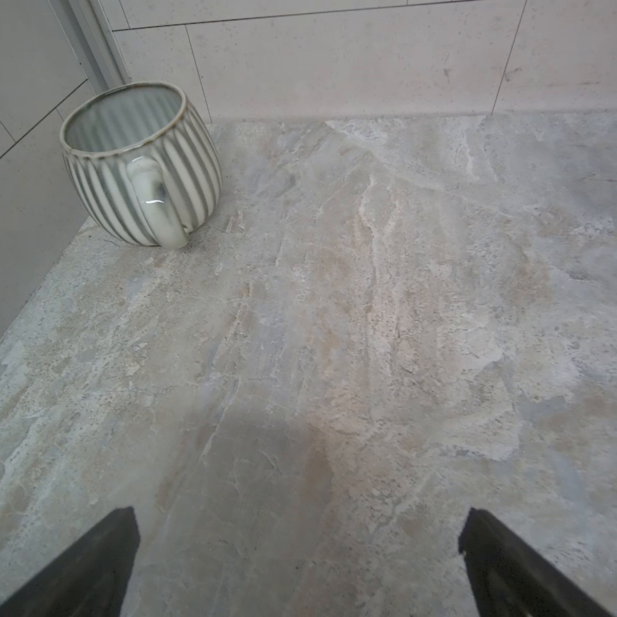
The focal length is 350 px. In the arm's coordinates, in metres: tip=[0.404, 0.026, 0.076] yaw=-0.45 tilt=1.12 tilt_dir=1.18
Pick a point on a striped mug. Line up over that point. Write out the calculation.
Striped mug: at (140, 159)
Where the gripper would land: (318, 549)
Offset right in the picture: about -0.096 m
Offset up in the picture: about 0.179 m
Picture right, in the arm's axes = (cos(yaw), sin(yaw)) = (cos(-0.45), sin(-0.45)) = (0.900, -0.435)
Picture up, in the arm's axes = (-sin(yaw), cos(yaw)) = (0.435, 0.900)
Move = offset right * picture right + offset up * picture up = -0.096 * (0.900, -0.435) + 0.179 * (0.435, 0.900) = (-0.009, 0.203) m
Goal = tip + move = (0.404, 0.026) + (-0.009, 0.203) = (0.395, 0.229) m
Length of the move = sqrt((-0.009)^2 + 0.203^2) = 0.203 m
Already lined up (within 0.02 m)? 0.203 >= 0.02, so no
